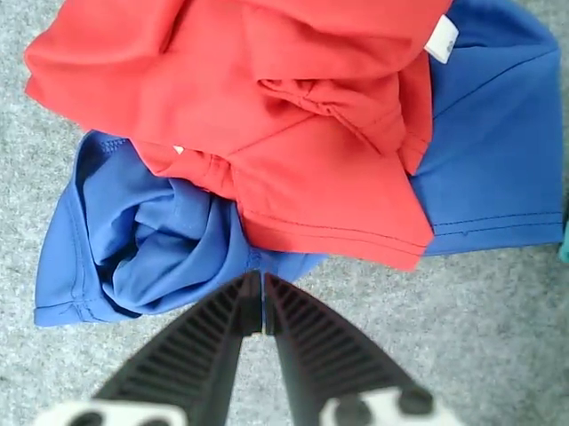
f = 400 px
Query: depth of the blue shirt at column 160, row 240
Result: 17.3 cm
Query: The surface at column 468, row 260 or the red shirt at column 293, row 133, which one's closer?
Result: The red shirt at column 293, row 133
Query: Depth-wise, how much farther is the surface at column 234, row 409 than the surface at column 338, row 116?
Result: 9.4 cm
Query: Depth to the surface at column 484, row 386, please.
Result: 24.6 cm
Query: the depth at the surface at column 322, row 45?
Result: 15.8 cm
